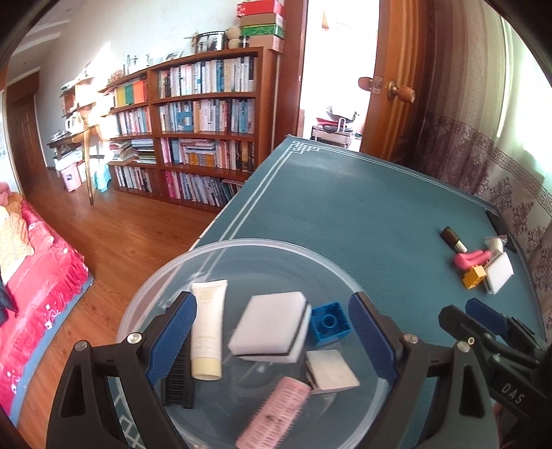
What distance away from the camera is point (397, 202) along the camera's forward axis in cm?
35.7

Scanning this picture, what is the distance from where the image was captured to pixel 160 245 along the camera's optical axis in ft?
3.961

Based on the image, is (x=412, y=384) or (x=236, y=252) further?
(x=236, y=252)

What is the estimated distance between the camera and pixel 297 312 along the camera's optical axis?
15.3 cm

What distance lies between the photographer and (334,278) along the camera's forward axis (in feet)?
0.632

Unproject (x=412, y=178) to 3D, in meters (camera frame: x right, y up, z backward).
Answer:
(0.369, 0.152, -0.453)

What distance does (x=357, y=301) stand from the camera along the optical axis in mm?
99

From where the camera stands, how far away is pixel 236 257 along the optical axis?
0.716 ft

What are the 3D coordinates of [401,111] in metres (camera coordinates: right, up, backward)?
(0.461, 0.445, -0.556)

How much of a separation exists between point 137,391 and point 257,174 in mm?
388

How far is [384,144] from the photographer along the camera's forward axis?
596mm

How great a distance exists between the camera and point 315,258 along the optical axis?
0.206 meters

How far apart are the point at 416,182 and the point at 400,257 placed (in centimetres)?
30.9

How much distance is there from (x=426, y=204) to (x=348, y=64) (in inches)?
107.81

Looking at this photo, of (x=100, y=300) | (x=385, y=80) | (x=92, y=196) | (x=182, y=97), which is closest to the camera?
(x=385, y=80)

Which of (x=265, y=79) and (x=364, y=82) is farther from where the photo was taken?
(x=265, y=79)

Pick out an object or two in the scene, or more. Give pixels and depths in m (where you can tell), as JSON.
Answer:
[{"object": "red bed", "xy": [35, 276]}, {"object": "black comb", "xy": [179, 376], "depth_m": 0.129}, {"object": "curtain", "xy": [483, 166]}, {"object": "pink hair roller", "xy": [276, 414], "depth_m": 0.108}, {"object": "cream tube", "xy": [207, 328], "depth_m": 0.161}, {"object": "blue brick", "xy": [331, 323], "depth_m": 0.169}]

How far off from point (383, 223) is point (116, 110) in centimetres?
200.9
